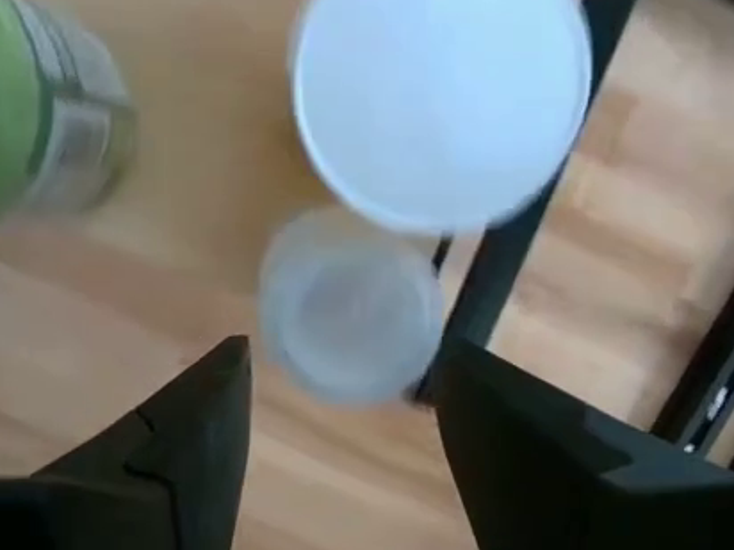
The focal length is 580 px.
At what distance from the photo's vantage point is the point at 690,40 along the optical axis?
30.8 cm

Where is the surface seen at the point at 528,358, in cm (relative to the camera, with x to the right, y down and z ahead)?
(8.7, 4.6, 33.0)

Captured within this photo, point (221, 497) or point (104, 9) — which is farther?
point (104, 9)

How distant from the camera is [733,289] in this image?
0.341 meters

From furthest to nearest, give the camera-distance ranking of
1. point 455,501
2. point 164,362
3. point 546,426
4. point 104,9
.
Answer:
1. point 455,501
2. point 164,362
3. point 104,9
4. point 546,426

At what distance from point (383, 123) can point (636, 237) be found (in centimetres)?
27.8

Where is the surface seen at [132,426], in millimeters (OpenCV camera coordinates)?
(-28, 18, 67)

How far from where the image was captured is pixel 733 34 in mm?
311

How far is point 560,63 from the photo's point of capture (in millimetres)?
90

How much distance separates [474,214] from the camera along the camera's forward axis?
0.295ft

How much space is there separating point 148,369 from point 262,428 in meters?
0.070

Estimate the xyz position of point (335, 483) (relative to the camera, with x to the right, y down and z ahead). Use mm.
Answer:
(-18, 117, 328)

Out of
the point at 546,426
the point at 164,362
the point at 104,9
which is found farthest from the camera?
the point at 164,362

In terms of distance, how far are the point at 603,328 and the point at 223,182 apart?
8.64 inches

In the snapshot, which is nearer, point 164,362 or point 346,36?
point 346,36

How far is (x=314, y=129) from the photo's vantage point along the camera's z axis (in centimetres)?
8.4

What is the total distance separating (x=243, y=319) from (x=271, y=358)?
0.026 meters

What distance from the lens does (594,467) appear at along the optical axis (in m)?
0.063

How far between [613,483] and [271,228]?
0.815 ft

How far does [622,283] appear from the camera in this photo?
0.330 m

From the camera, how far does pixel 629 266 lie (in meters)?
0.328

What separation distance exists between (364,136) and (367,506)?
0.292 metres
